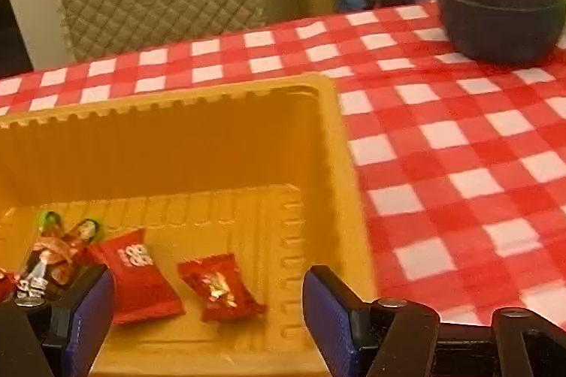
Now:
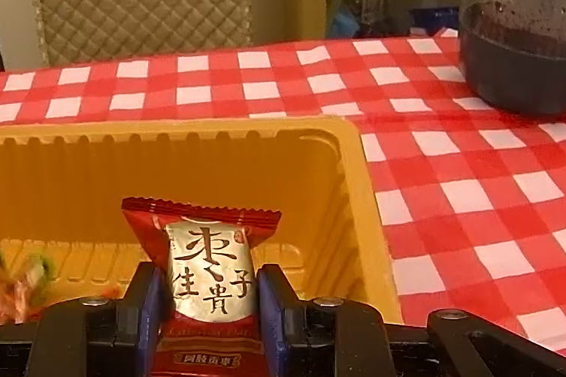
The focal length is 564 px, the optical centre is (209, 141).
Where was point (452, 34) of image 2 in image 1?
[436, 0]
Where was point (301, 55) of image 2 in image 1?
[300, 31]
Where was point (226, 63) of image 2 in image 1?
[234, 44]
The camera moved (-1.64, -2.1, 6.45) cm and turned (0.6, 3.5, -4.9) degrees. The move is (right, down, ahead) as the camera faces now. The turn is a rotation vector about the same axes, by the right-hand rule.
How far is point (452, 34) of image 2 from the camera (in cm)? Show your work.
Same point in image 1: (436, 0)
Lens distortion: too large to triangulate
Depth ≈ 53.7 cm
